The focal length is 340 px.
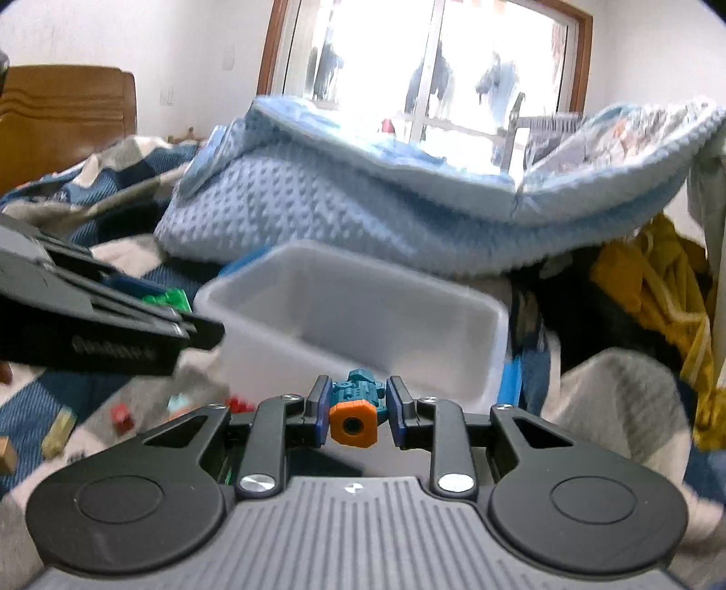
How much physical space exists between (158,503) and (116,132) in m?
1.958

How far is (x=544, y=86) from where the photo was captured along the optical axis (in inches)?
81.13

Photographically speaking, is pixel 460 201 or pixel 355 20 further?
pixel 355 20

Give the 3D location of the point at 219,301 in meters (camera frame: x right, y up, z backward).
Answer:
(-0.135, 0.003, -0.311)

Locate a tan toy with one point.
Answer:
[57, 436]

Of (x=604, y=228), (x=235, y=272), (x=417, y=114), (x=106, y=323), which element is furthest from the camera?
(x=417, y=114)

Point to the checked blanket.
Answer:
[41, 400]

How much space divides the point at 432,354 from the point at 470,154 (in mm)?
2547

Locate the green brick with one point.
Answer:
[170,301]

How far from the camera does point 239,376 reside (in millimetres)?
320

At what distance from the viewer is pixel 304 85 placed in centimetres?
233.3

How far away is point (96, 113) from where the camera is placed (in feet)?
3.555

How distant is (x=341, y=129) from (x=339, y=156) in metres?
0.083

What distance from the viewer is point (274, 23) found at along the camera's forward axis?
1723 mm

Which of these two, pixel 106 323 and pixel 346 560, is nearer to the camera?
pixel 346 560

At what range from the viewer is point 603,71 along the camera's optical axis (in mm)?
1530

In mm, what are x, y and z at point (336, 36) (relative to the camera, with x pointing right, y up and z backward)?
(-175, 2151, -2095)

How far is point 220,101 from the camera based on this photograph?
6.553ft

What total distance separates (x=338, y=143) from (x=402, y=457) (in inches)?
15.70

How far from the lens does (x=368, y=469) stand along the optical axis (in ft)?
0.995

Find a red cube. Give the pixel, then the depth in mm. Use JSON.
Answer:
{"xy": [121, 415], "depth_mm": 276}
